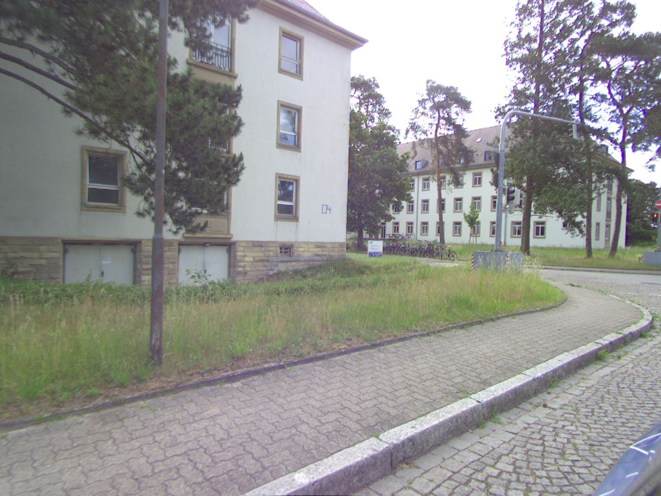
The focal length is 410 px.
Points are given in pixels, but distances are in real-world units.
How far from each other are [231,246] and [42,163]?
25.8 feet

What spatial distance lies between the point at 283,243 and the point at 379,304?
1381 centimetres

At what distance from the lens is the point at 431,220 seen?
66.1 m

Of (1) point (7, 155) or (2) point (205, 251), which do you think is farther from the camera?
(2) point (205, 251)

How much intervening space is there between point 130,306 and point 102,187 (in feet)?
36.1

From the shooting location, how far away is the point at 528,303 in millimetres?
8556

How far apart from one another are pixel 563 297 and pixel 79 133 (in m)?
10.9

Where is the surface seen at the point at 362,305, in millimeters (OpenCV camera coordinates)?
(519, 914, 6821)

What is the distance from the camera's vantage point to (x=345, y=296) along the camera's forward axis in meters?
7.99

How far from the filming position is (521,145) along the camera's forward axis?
28836mm

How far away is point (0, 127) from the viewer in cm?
1275

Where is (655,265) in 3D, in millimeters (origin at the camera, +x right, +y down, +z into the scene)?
(19459, 1030, 25472)

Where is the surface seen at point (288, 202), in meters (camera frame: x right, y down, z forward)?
(-2.14, -2.21, 20.72)

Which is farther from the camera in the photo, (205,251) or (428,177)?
(428,177)

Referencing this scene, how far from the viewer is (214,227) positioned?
702 inches

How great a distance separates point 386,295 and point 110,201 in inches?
471

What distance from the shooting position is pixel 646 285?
15623 millimetres

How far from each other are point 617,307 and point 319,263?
13676mm

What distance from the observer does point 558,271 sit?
20.8m

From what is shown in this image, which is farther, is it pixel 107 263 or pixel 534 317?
pixel 107 263

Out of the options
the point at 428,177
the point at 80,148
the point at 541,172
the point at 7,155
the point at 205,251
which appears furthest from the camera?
the point at 428,177

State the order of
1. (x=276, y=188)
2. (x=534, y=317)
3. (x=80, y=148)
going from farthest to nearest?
(x=276, y=188) → (x=80, y=148) → (x=534, y=317)

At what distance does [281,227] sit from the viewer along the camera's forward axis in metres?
20.2
